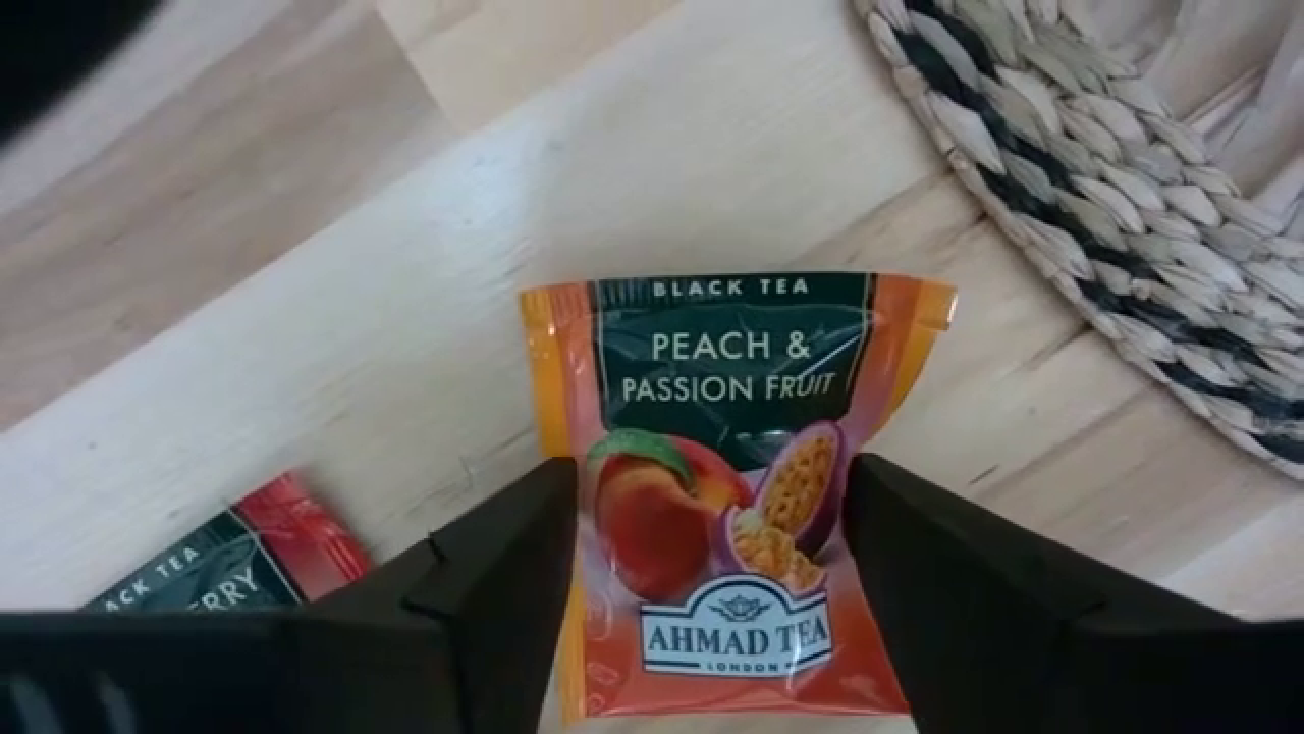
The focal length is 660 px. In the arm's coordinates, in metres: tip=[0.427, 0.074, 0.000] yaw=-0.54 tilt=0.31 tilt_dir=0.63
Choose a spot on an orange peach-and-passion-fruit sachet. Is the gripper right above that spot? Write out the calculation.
Orange peach-and-passion-fruit sachet: pixel (744, 490)
Going straight down, the gripper lands at: (717, 488)
Error right in the picture ≈ 0.002 m
Error up in the picture ≈ 0.003 m
Picture right, in the arm's axes = (cos(yaw), sin(yaw)) = (cos(-0.54), sin(-0.54)) = (0.858, -0.514)
Picture up, in the arm's axes = (-sin(yaw), cos(yaw)) = (0.514, 0.858)
Move = error right · picture right + error up · picture up = 0.002 · (0.858, -0.514) + 0.003 · (0.514, 0.858) = (0.003, 0.002) m
Goal = tip + move = (0.427, 0.074) + (0.003, 0.002) = (0.430, 0.076) m
Distance to move = √(0.003² + 0.002²) = 0.004 m
Lined up (within 0.02 m)? 0.004 < 0.02, so yes
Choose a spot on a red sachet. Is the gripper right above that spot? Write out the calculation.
Red sachet: pixel (257, 551)
Going straight down, the gripper lands at: (717, 488)
Error right in the picture ≈ -0.075 m
Error up in the picture ≈ -0.009 m
Picture right, in the arm's axes = (cos(yaw), sin(yaw)) = (cos(-0.54), sin(-0.54)) = (0.858, -0.514)
Picture up, in the arm's axes = (-sin(yaw), cos(yaw)) = (0.514, 0.858)
Move = error right · picture right + error up · picture up = -0.075 · (0.858, -0.514) + (-0.009) · (0.514, 0.858) = (-0.069, 0.031) m
Goal = tip + move = (0.427, 0.074) + (-0.069, 0.031) = (0.358, 0.105) m
Distance to move = √((-0.069)² + 0.031²) = 0.076 m
Lined up (within 0.02 m)? 0.076 ≥ 0.02, so no
